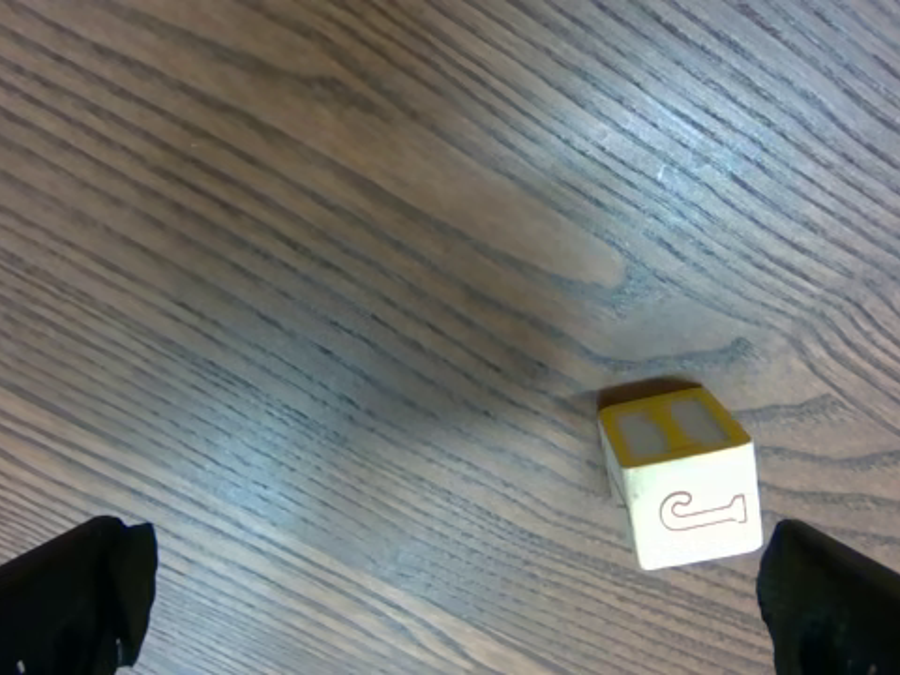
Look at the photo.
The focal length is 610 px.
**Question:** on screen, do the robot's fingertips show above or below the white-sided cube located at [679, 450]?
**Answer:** Below.

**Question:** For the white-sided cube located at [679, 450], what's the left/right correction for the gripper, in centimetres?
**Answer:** Right: 5.8 centimetres.

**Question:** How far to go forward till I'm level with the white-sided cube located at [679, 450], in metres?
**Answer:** 0.044 metres.

